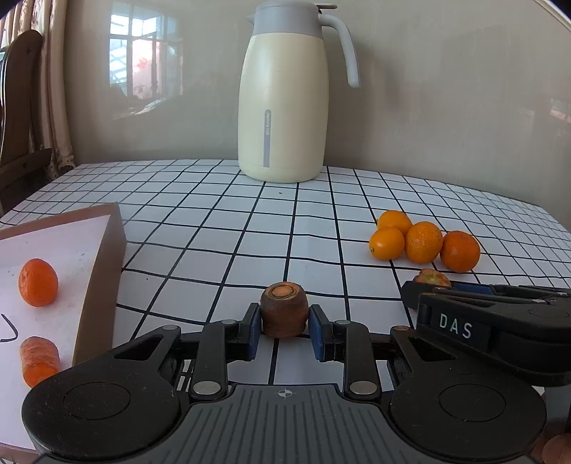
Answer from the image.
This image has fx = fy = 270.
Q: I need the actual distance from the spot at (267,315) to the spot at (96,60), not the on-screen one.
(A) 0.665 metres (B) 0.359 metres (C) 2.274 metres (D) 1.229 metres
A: (A) 0.665 metres
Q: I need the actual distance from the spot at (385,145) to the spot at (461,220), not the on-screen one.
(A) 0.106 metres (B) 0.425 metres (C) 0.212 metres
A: (C) 0.212 metres
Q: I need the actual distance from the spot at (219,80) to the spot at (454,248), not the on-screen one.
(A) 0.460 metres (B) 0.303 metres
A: (A) 0.460 metres
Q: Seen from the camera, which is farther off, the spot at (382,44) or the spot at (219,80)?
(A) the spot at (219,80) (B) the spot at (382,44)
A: (A) the spot at (219,80)
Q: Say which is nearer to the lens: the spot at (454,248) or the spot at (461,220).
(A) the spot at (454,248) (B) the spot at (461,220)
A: (A) the spot at (454,248)
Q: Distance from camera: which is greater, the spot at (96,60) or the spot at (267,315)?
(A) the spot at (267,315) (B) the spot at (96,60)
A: (B) the spot at (96,60)
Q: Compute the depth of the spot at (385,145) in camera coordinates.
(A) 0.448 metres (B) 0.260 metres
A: (A) 0.448 metres
